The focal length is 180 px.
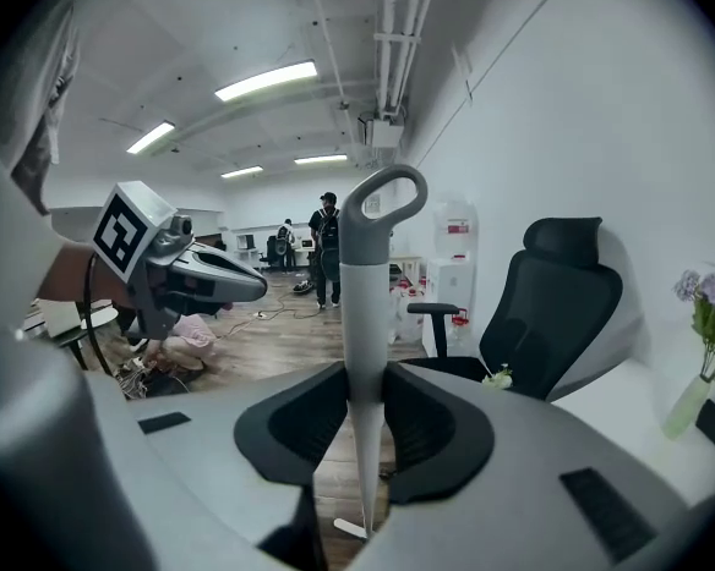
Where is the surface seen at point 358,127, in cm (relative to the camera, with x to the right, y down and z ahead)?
(-1.6, -285.7, 270.0)

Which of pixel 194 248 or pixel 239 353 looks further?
pixel 239 353

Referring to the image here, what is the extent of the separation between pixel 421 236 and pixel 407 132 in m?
2.19

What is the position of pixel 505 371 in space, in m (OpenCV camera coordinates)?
(0.588, 0.355, 0.587)

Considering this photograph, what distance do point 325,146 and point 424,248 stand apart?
3.73 m

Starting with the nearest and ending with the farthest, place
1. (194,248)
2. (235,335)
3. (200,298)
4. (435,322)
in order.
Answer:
(200,298) < (194,248) < (435,322) < (235,335)

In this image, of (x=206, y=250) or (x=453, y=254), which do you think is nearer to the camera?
(x=206, y=250)

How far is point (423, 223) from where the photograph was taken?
2.49 meters

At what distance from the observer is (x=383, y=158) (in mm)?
4325

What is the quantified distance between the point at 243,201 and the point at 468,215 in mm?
6411

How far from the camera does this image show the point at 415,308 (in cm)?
83.2

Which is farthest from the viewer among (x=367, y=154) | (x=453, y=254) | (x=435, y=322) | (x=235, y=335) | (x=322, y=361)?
(x=367, y=154)

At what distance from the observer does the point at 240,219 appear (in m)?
5.31

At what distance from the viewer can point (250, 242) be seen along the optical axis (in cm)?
552.6

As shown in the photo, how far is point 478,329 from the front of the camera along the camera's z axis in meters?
1.20

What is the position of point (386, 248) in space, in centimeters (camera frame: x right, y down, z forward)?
(1.4, -1.8, 8.7)

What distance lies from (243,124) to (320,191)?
2.76 metres

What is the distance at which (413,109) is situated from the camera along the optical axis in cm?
219.5

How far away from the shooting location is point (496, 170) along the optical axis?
821 mm

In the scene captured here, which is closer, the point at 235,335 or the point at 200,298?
the point at 200,298

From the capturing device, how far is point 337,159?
3950 millimetres

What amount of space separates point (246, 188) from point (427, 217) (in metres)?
5.71

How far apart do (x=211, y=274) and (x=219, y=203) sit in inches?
282.50
